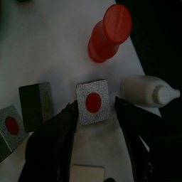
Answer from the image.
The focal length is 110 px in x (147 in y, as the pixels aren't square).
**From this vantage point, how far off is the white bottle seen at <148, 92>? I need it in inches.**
It's about 4.3 in away.

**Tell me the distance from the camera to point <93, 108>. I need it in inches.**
About 5.1 in from the camera.

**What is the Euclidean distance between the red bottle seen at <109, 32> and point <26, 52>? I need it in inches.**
That's roughly 5.0 in.

